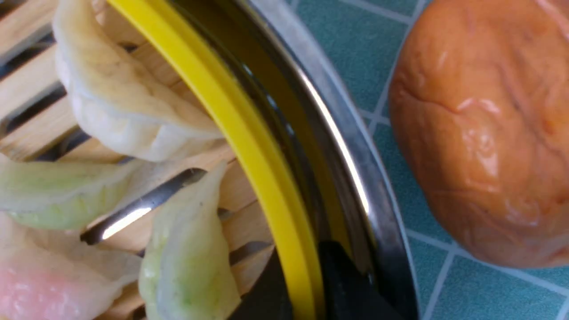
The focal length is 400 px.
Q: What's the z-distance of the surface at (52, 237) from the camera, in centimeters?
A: about 12.2 centimeters
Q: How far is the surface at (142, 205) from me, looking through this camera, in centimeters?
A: about 12.2 centimeters
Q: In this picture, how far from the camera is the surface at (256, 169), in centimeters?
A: about 7.3 centimeters
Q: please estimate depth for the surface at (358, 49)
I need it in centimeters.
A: about 16.6 centimeters
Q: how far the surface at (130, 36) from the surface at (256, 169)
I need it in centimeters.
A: about 6.6 centimeters
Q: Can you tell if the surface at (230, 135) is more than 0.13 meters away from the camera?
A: no
